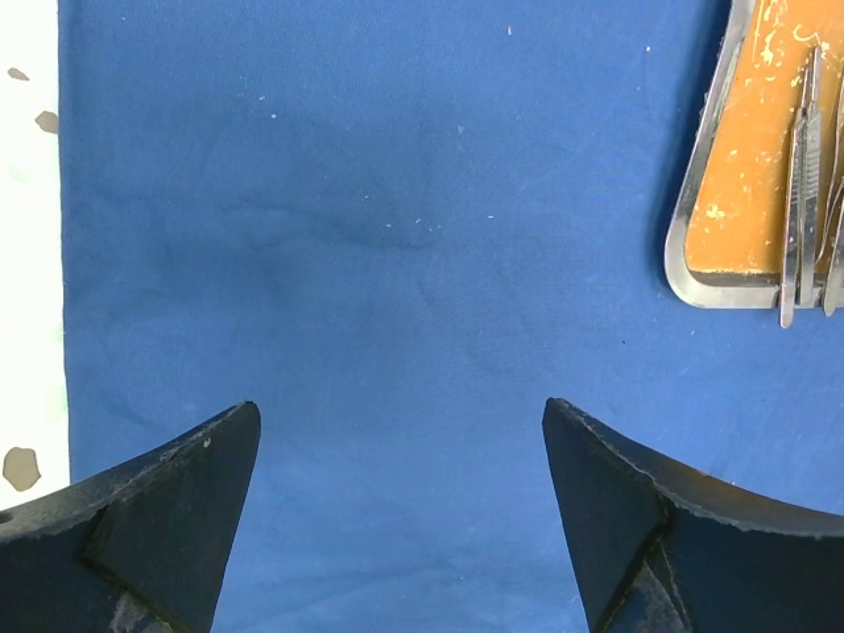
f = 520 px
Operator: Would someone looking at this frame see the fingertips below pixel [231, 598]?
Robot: Nope.
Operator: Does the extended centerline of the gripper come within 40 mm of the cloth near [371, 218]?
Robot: Yep.
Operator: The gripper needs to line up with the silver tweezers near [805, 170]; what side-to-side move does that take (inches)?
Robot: Right 7.4 in.
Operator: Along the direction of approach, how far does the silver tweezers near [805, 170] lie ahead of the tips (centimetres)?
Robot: 13.4 cm.
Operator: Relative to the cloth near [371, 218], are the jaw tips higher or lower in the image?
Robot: Lower.
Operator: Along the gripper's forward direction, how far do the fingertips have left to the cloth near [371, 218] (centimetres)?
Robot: 8.1 cm.
